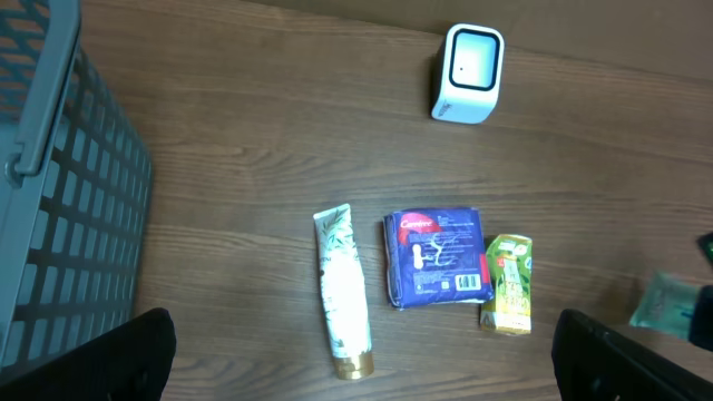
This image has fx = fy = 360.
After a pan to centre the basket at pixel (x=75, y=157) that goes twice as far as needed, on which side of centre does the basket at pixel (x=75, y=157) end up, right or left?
Right
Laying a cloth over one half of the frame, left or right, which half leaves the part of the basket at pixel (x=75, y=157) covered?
Left
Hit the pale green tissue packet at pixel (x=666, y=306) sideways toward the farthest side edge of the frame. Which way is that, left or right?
Left
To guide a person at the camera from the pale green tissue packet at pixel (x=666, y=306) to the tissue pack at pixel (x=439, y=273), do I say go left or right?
Left
